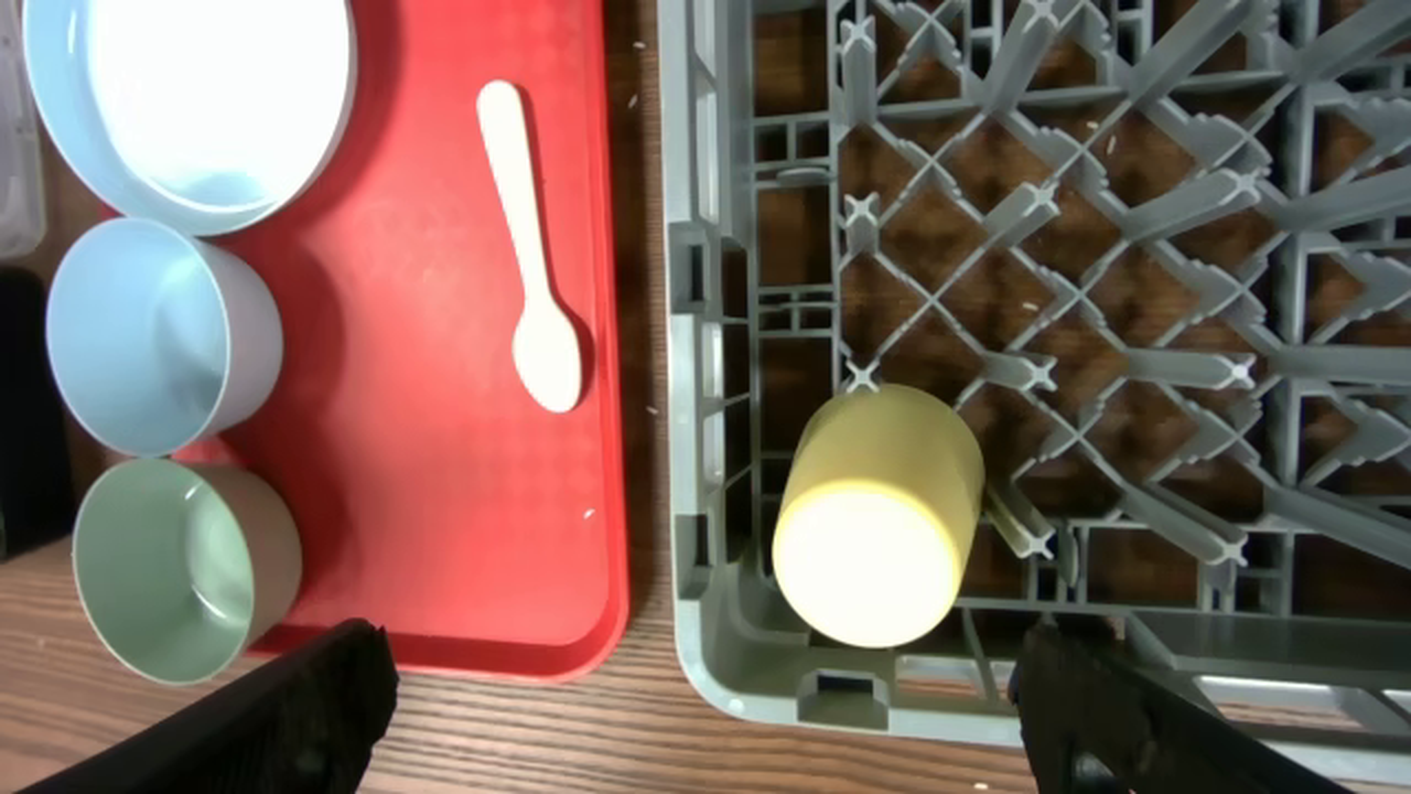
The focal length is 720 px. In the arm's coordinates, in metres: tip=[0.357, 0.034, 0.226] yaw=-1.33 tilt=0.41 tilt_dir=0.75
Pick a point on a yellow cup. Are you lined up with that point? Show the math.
Yellow cup: at (878, 514)
Going straight down, the gripper lands at: (791, 472)
Gap right in the image ≈ 0.027 m
Gap up in the image ≈ -0.009 m
Image right, in the arm's axes = (cos(yaw), sin(yaw)) = (cos(-1.33), sin(-1.33)) = (0.238, -0.971)
Image up, in the arm's axes = (-sin(yaw), cos(yaw)) = (0.971, 0.238)
Move = gap right × image right + gap up × image up = 0.027 × (0.238, -0.971) + (-0.009) × (0.971, 0.238) = (-0.002, -0.028) m
New position = tip + move = (0.357, 0.034) + (-0.002, -0.028) = (0.355, 0.006) m
Distance to move = √((-0.002)² + (-0.028)²) = 0.028 m
Lined up (within 0.02 m)? 0.028 ≥ 0.02, so no
